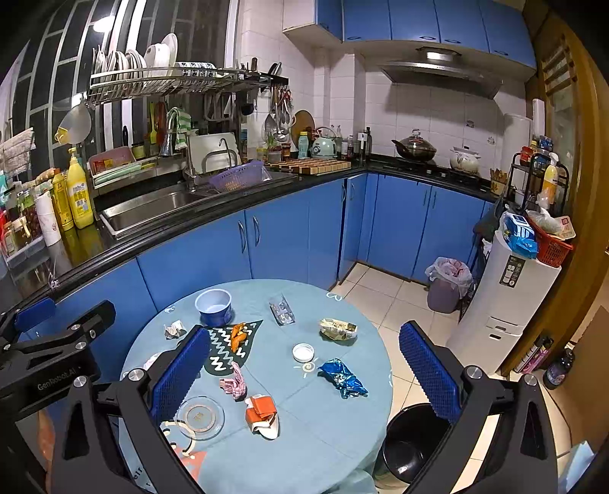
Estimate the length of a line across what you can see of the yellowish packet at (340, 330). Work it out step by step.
Real size: about 7.6 cm
Edges: (319, 327), (357, 334)
Size in the image = sqrt((357 - 319)^2 + (334 - 327)^2) = 39 px
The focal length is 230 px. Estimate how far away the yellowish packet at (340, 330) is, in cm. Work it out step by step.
Depth = focal length * real size / size in the image = 230 * 7.6 / 39 = 44.8 cm
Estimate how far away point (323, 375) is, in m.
0.38
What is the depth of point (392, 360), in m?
1.05
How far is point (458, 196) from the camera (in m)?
1.18
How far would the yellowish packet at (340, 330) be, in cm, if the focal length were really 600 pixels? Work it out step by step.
Depth = focal length * real size / size in the image = 600 * 7.6 / 39 = 116.9 cm
